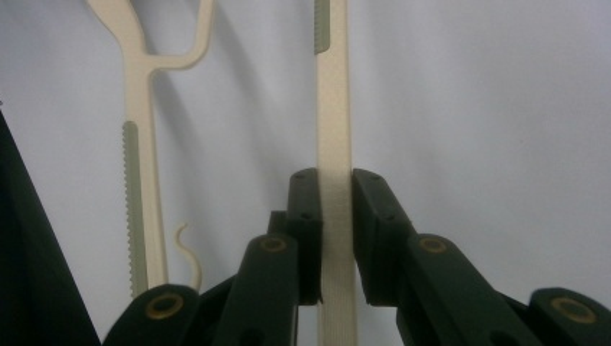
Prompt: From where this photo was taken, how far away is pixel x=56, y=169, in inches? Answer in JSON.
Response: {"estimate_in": 7.7}

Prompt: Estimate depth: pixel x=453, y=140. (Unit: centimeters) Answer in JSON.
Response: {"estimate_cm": 16.3}

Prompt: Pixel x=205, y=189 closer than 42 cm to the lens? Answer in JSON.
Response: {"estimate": true}

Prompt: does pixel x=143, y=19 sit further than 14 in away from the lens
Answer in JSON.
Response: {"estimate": false}

